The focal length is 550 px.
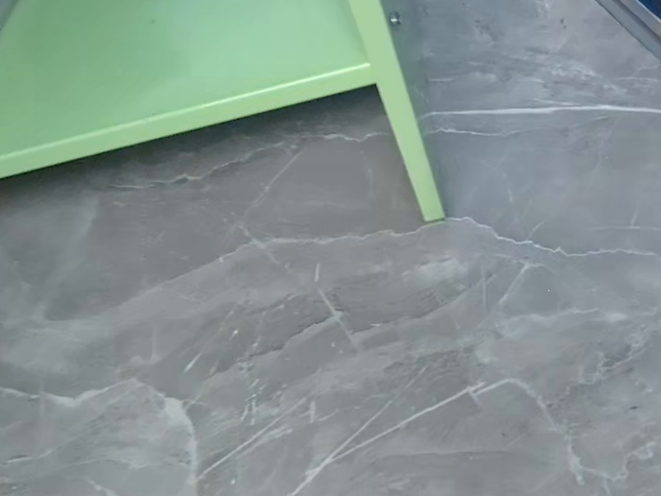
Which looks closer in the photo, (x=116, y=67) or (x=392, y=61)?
(x=392, y=61)

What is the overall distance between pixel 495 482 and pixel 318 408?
10.5cm

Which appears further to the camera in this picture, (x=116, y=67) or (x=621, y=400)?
(x=116, y=67)

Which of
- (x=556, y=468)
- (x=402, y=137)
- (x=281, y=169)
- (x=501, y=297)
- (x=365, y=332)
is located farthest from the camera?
(x=281, y=169)

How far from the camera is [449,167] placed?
36.9cm

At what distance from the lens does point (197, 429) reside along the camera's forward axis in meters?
0.34

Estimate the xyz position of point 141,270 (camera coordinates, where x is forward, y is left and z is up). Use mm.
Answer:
(421, 117, -14)

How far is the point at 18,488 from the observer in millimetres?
365

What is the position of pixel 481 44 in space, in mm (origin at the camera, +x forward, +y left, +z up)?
(423, -120, 151)

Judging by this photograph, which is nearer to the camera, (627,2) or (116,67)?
(116,67)

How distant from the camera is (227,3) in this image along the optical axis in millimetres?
316

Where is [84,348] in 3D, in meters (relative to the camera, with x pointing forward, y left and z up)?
(0.402, 0.142, -0.058)

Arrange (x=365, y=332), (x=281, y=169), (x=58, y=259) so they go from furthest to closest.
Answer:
(x=58, y=259) → (x=281, y=169) → (x=365, y=332)

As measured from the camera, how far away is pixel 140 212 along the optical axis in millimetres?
454

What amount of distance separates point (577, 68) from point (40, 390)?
0.40 metres

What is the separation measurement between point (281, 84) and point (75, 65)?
0.12 meters

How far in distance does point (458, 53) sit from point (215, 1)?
0.19m

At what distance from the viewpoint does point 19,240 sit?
482 millimetres

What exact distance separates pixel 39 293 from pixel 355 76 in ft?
0.95

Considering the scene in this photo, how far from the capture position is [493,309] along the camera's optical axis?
30.4 cm

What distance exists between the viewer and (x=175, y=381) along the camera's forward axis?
362mm

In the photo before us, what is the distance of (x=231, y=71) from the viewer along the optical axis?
28.2cm

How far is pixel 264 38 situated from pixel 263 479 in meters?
0.21
